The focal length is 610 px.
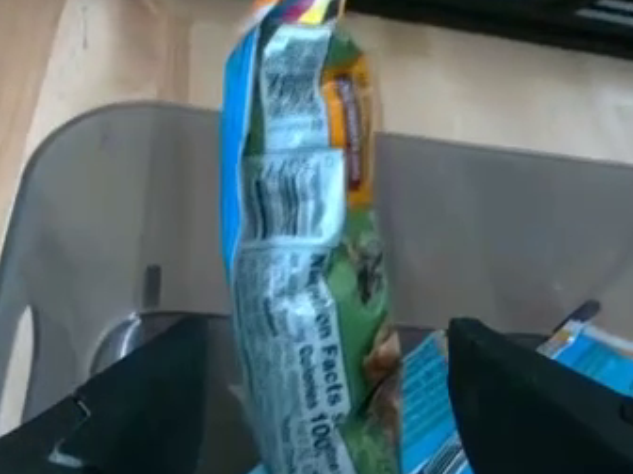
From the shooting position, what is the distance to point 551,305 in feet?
0.722

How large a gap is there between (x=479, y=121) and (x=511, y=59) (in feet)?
0.181

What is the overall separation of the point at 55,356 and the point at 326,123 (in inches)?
4.74

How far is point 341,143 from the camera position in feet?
0.338

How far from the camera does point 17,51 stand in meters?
0.235

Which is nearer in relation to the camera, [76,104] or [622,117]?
[76,104]

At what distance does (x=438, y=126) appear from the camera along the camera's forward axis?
27.4 centimetres

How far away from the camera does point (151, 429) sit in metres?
0.072

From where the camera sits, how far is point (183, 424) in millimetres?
87

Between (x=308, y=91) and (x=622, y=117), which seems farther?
(x=622, y=117)

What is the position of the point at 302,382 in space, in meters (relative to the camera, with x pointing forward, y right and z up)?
(0.098, -0.002, -0.023)

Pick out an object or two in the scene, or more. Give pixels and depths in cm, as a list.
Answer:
- granola bar [296,215]: 10.1 cm

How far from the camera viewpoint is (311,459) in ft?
0.326

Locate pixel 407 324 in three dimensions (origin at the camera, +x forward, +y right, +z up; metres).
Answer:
(0.211, 0.031, -0.030)

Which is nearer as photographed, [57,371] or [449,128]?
[57,371]

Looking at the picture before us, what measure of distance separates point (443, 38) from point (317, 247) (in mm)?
242

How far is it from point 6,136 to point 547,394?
20.3 cm

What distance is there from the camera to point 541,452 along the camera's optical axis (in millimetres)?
77
